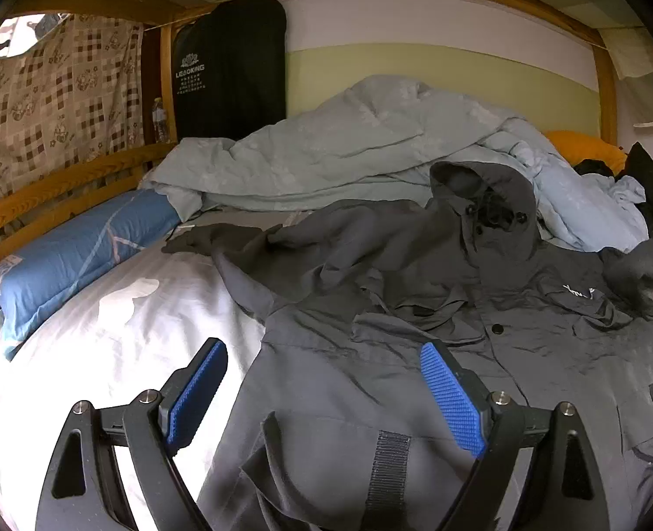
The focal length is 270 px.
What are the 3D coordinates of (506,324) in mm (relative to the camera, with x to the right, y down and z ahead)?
(205, 66, 250)

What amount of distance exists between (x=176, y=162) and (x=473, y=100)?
825 millimetres

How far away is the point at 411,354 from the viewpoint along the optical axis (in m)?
0.216

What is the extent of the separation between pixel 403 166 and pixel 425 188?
0.076m

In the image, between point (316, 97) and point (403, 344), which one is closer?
point (403, 344)

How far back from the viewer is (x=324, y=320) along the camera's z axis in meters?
0.269

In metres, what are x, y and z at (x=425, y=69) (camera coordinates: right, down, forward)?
(0.367, -0.721, 0.746)

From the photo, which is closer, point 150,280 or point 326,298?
point 326,298

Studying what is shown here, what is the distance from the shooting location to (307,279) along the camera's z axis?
346 mm

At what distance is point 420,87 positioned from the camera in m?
0.597

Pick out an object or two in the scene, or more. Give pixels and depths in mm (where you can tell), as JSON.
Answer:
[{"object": "blue pillow", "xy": [74, 251]}, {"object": "large dark grey hooded jacket", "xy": [410, 289], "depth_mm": 333}, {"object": "white bed sheet", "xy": [117, 325], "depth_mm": 273}, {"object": "wooden rail", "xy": [62, 182]}, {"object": "pale blue duvet", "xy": [358, 146], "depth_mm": 592}]

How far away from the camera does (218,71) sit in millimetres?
777

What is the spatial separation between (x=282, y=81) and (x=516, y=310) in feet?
3.298

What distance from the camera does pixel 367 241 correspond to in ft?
1.145

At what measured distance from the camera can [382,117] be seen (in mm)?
598

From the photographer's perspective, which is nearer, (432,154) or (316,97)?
(432,154)

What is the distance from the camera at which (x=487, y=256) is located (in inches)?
13.36

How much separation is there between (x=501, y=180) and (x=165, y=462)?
514mm
